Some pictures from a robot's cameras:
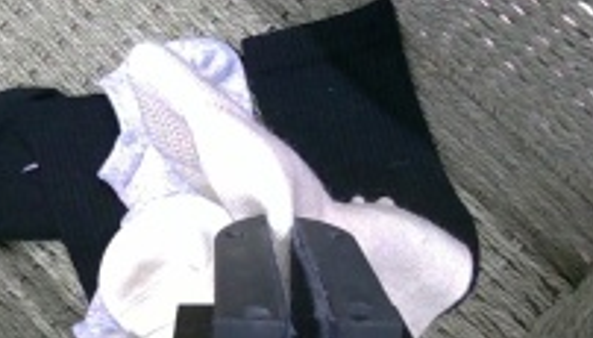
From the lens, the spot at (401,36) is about 12.7 inches away.
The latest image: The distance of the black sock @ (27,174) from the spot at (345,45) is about 6.3 inches.
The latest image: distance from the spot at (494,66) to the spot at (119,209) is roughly 6.9 inches
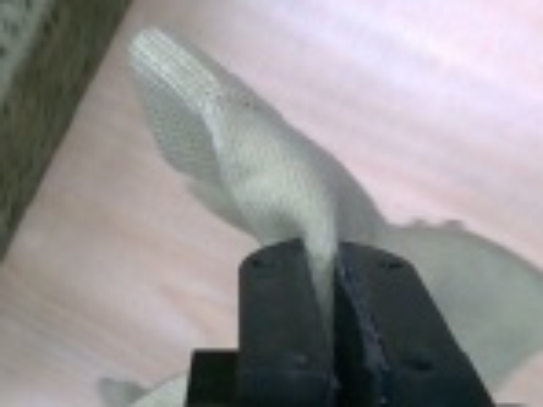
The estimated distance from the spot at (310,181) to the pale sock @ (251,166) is 0.4 inches.
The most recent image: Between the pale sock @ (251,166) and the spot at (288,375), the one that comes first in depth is the spot at (288,375).
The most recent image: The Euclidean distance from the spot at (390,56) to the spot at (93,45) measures 4.0 inches.
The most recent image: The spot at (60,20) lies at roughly 9.0 inches from the camera.
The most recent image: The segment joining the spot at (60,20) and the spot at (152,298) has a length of 3.8 inches.
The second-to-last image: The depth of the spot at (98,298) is 10.7 inches.
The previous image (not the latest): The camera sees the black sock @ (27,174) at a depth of 11.4 inches.
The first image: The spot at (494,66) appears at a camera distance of 11.3 inches.
